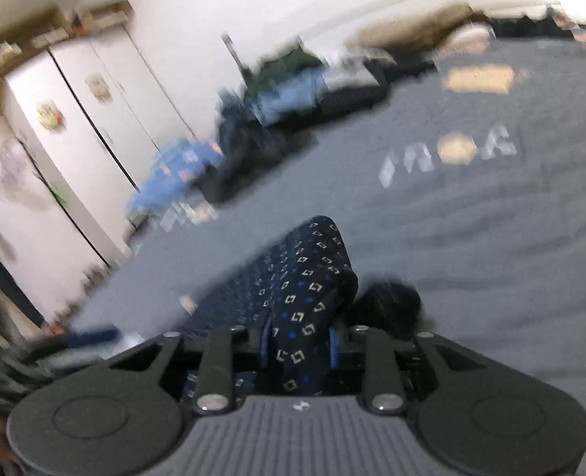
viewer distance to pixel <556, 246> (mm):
180
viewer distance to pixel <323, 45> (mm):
1459
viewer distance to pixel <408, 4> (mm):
1090
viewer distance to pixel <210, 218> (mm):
617
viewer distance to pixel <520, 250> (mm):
202
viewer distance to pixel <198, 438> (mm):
46
